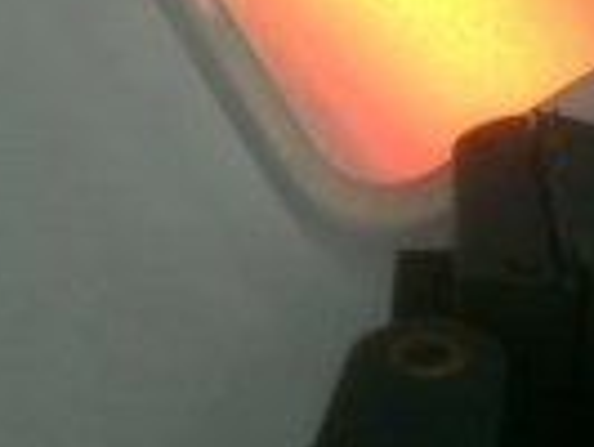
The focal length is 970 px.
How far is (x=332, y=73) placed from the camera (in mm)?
117

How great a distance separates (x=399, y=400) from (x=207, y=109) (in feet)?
0.203

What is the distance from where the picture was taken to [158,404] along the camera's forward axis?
11.2 centimetres

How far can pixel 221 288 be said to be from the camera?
0.114 meters

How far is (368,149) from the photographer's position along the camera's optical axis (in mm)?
115

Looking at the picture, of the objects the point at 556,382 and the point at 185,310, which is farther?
the point at 185,310

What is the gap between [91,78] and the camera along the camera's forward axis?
119 millimetres

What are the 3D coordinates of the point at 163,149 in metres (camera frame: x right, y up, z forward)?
(-0.015, 0.009, 0.117)

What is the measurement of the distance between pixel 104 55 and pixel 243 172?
0.073ft

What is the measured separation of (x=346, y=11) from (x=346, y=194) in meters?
0.023

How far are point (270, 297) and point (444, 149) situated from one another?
2.6 centimetres

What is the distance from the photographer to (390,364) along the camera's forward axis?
0.220 ft

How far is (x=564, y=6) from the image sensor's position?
0.115m

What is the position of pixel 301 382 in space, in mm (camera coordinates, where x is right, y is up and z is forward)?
(1, -17, 111)

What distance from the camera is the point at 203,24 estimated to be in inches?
4.69

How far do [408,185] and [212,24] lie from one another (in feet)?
0.101

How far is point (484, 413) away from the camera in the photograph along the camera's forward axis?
0.201ft

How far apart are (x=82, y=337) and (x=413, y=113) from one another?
45 mm

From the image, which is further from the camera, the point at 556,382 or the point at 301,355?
the point at 301,355

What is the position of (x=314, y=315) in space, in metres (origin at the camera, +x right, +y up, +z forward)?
(0.002, -0.010, 0.112)
